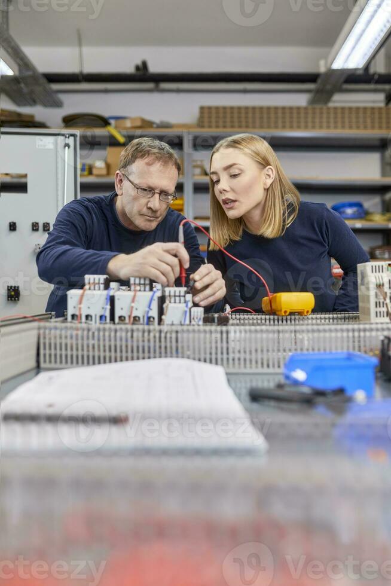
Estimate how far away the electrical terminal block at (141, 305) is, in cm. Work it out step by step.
Endpoints: (114, 306), (162, 306)
Physical size ≈ 9.9 cm
Apparent size = 162 − 114 = 48 px
Focal length ≈ 450 px
Depth = focal length × physical size / apparent size = 450 × 9.9 / 48 = 92.8 cm
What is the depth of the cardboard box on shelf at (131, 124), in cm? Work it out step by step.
Endpoints: (114, 124), (154, 122)
Physical size ≈ 35.2 cm
Apparent size = √((154 − 114)² + (124 − 122)²) = 40 px
Depth = focal length × physical size / apparent size = 450 × 35.2 / 40 = 396.0 cm
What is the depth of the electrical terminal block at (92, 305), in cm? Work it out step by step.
Endpoints: (67, 307), (111, 307)
Physical size ≈ 9.2 cm
Apparent size = 111 − 67 = 44 px
Depth = focal length × physical size / apparent size = 450 × 9.2 / 44 = 94.1 cm
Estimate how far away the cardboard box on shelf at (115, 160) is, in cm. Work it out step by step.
Endpoints: (119, 145), (109, 176)
Physical size ≈ 28.0 cm
Apparent size = √((119 − 109)² + (176 − 145)²) = 33 px
Depth = focal length × physical size / apparent size = 450 × 28.0 / 33 = 381.8 cm
